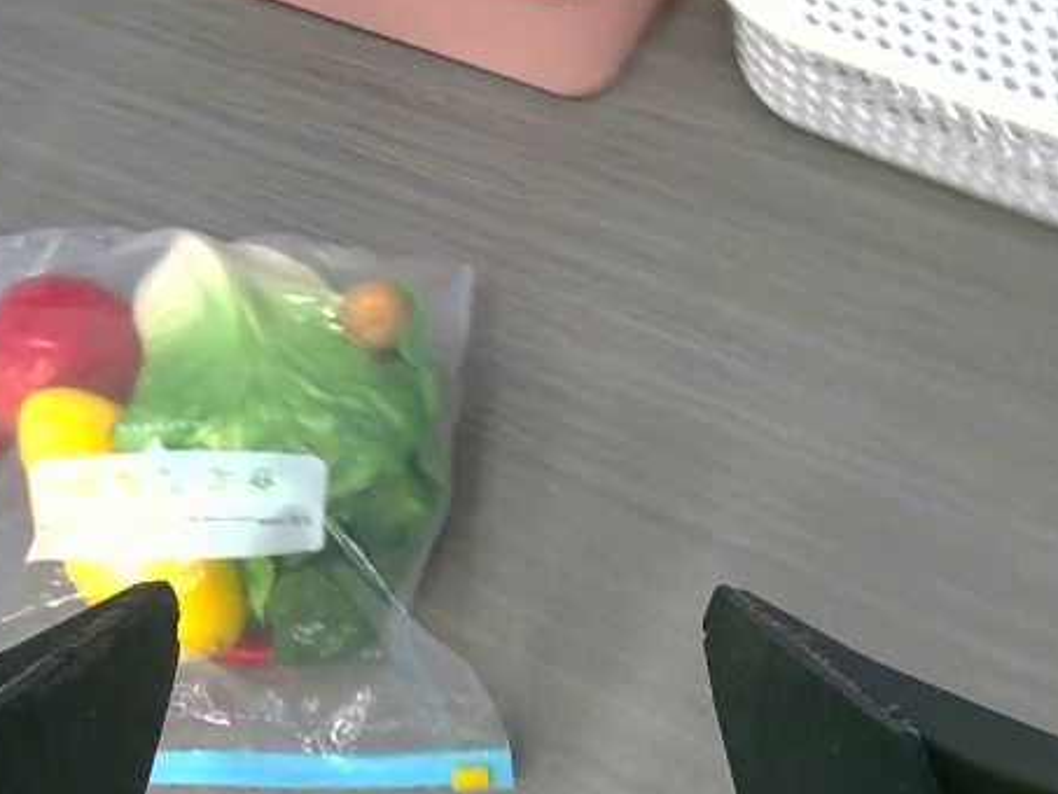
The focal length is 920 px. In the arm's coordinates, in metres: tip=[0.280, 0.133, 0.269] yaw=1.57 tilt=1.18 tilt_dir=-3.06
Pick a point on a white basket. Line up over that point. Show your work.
White basket: pixel (1019, 71)
Spot straight below the gripper: (557, 713)
Error right in the image ≈ 0.221 m
Error up in the image ≈ 0.286 m
Image right, in the arm's axes = (cos(yaw), sin(yaw)) = (cos(1.57), sin(1.57)) = (0.001, 1.000)
Image up, in the arm's axes = (-sin(yaw), cos(yaw)) = (-1.000, 0.001)
Move = error right * image right + error up * image up = 0.221 * (0.001, 1.000) + 0.286 * (-1.000, 0.001) = (-0.286, 0.221) m
Goal = tip + move = (0.280, 0.133) + (-0.286, 0.221) = (-0.006, 0.354) m
Length of the move = sqrt((-0.286)^2 + 0.221^2) = 0.361 m
Already lined up (within 0.02 m)? 0.361 >= 0.02, so no
